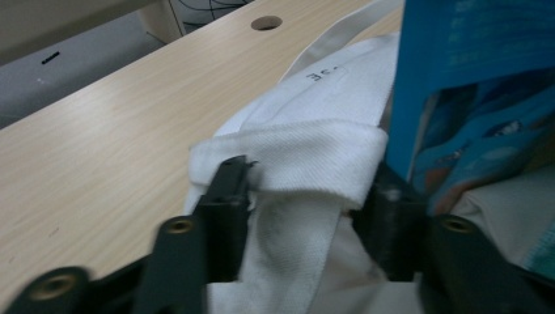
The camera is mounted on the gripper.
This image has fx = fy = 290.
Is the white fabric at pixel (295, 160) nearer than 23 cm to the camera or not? Yes
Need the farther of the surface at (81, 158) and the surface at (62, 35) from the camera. I'd go with the surface at (62, 35).
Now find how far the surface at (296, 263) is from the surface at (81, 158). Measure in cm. About 29.5 cm apart.
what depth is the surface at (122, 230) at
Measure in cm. Depth: 23.7 cm.
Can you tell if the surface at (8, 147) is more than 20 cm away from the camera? Yes
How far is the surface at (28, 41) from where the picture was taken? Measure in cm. 113.9 cm.
